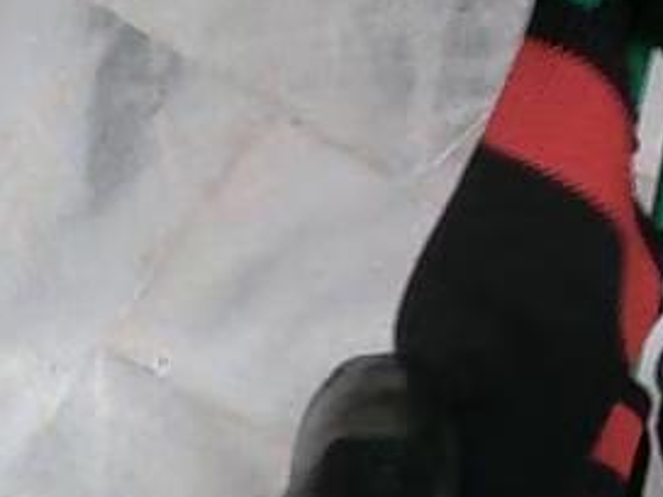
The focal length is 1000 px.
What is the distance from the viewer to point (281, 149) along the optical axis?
3.189ft

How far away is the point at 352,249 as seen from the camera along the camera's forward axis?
3.040ft

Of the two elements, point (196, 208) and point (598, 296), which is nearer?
point (598, 296)

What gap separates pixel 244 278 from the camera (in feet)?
3.077

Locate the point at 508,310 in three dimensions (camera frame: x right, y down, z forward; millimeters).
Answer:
(16, 6, 89)

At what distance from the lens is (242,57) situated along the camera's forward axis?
3.319 ft

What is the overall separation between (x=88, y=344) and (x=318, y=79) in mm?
330

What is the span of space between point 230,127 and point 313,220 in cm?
12.7

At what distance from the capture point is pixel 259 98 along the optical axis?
0.993 meters

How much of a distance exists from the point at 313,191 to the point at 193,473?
0.920 feet

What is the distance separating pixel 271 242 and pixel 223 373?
0.426 ft

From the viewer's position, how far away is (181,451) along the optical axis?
899 mm

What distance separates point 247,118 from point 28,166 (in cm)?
21.6

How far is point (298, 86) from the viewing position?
990mm

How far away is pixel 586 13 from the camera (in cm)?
9.5

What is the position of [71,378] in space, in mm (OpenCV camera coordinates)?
(-233, 120, 942)

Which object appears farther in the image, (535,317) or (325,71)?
(325,71)

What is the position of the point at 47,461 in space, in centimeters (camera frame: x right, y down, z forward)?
(-25.1, 19.2, 92.3)

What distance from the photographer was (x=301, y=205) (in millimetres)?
950

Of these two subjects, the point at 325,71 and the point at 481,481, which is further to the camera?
the point at 325,71

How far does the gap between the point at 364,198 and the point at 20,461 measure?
0.390m
